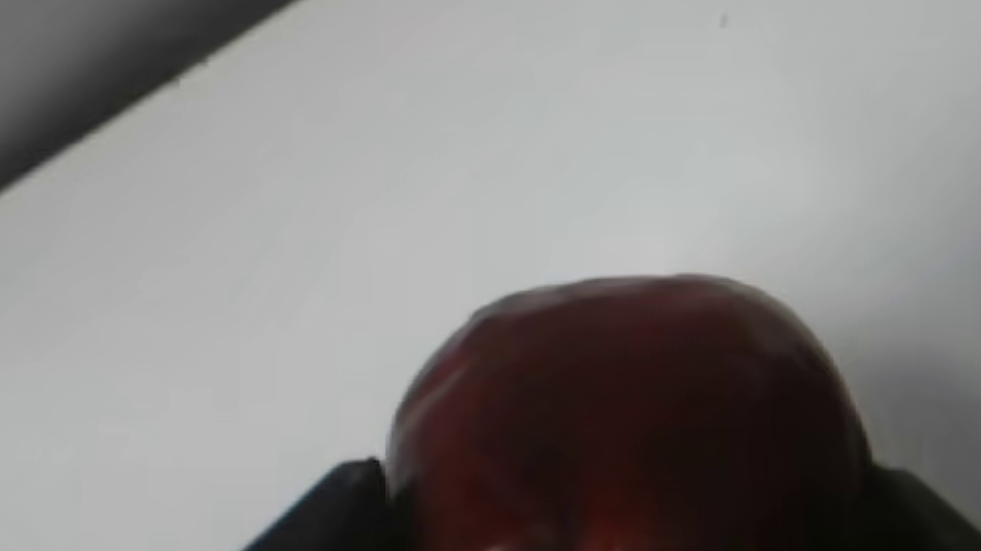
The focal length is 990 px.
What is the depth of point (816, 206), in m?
0.32
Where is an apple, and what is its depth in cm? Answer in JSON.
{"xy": [628, 457], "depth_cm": 9.8}
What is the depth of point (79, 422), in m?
0.39
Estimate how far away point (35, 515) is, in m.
0.39
